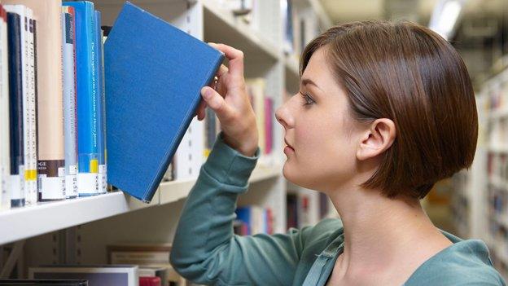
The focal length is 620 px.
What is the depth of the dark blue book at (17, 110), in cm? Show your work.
Opposite edges: (14, 13), (17, 206)
Real span ≈ 21.8 cm
Apparent span = sqrt((17 - 14)^2 + (206 - 13)^2) = 193 px
Depth = focal length * real span / apparent span = 620 * 21.8 / 193 = 70.0 cm
